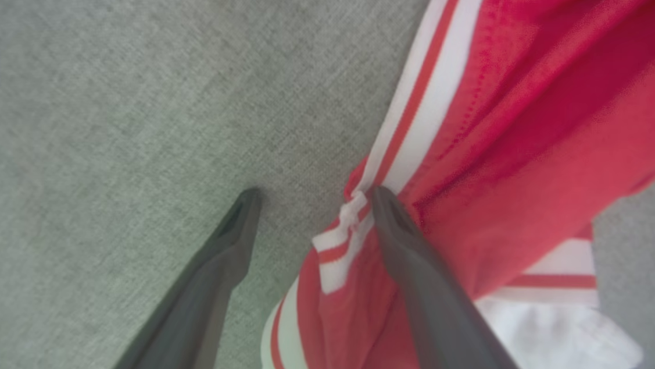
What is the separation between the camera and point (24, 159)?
0.291 feet

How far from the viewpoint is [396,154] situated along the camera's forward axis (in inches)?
3.47

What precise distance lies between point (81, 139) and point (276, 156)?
0.203 feet

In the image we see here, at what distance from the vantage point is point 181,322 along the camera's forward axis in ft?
0.201

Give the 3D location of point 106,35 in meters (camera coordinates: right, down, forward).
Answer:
(-0.063, -0.042, 0.077)

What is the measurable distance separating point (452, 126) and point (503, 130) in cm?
1.6

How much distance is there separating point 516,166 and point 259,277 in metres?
0.091

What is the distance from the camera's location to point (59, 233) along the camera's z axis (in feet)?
0.318

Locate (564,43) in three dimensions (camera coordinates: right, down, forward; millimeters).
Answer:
(66, -39, 76)

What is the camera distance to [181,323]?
61 mm

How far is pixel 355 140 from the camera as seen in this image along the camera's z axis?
0.087 m

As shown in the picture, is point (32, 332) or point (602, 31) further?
point (32, 332)

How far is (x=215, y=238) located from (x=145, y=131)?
40 millimetres

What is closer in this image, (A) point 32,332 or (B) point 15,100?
(B) point 15,100

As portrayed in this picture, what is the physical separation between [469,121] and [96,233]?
0.421 feet

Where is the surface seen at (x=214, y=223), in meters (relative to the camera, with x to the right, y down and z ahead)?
(-0.038, 0.013, 0.096)

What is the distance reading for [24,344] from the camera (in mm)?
115

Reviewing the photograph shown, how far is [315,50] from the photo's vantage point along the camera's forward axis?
79 mm

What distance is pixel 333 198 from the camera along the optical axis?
0.306ft

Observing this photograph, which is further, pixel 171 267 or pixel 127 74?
pixel 171 267
